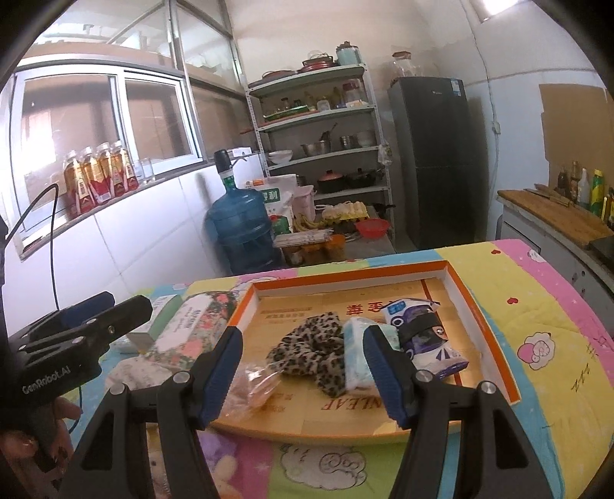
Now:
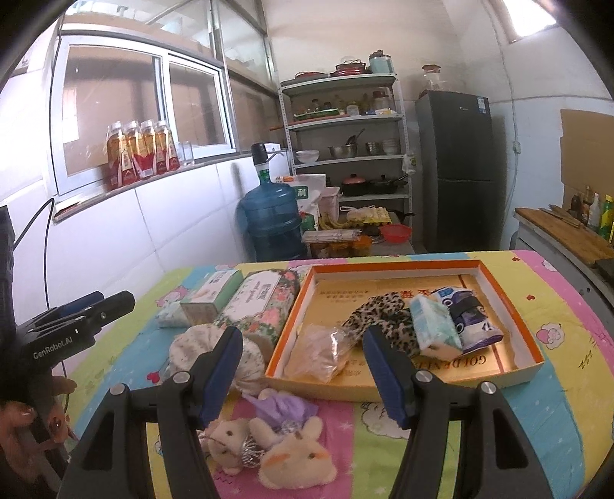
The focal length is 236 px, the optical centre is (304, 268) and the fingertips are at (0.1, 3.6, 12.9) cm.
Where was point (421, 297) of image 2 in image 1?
[356, 321]
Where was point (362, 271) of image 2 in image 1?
[308, 285]
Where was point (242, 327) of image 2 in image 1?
[166, 360]
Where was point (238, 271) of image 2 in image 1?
[179, 294]
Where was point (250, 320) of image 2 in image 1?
[172, 353]
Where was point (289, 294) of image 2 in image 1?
[218, 320]
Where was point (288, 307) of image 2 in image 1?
[216, 335]
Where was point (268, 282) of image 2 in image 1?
[198, 308]
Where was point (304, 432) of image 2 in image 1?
[215, 472]
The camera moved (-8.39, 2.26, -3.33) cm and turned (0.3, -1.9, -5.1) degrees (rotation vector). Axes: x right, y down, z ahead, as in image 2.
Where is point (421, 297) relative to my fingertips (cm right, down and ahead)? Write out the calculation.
Same point in image 1: (356, 321)
Lens distortion: too large to triangulate
Depth by eye ~ 24.8 cm
Right of the camera ~ 13.6 cm
Down from the camera ~ 3.4 cm
Offset = (right, down, depth) - fingertips = (13.6, 3.4, 24.8) - (0.1, 3.6, 12.9) = (13.5, -0.2, 11.9) cm
Between the fingers? no
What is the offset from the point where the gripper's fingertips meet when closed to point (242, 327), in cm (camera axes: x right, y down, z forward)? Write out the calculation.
Same point in image 1: (166, 360)
Lens distortion: too large to triangulate
Depth by eye ~ 24.9 cm
Right of the camera ~ -6.9 cm
Down from the camera ~ 6.6 cm
Offset = (right, down, depth) - fingertips = (-6.9, 6.6, 24.9) - (0.1, 3.6, 12.9) = (-7.0, 3.0, 12.0) cm
Between the fingers? no
